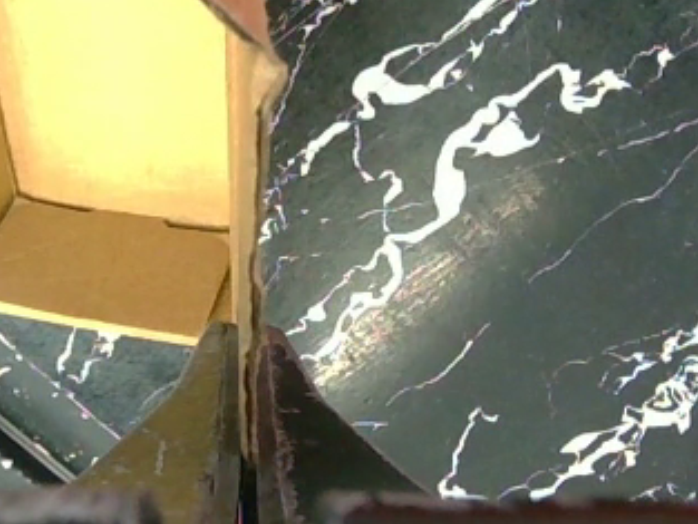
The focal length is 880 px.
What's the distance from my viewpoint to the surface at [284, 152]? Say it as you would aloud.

Thirty-two centimetres

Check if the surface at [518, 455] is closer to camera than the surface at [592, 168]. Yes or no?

No

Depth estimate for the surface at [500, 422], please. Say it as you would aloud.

Thirty-seven centimetres

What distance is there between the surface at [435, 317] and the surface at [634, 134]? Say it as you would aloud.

Ten centimetres

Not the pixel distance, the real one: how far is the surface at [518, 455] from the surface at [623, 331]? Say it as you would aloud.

Seven centimetres

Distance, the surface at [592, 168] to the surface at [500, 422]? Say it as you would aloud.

Eleven centimetres

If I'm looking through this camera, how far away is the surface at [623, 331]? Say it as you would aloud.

Thirty-six centimetres

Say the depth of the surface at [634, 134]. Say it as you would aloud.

Thirty-two centimetres

